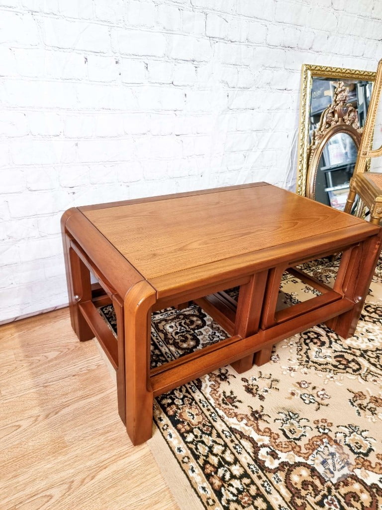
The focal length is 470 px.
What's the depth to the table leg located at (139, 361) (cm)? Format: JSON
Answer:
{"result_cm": 119.3}
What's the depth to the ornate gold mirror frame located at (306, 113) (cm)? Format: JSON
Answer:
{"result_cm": 204.6}
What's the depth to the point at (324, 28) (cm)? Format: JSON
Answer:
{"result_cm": 197.1}
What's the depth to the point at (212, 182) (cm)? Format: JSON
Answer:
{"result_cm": 195.1}
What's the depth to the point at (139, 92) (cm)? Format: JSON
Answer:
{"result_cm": 163.8}
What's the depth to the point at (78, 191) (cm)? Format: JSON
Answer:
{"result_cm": 167.4}
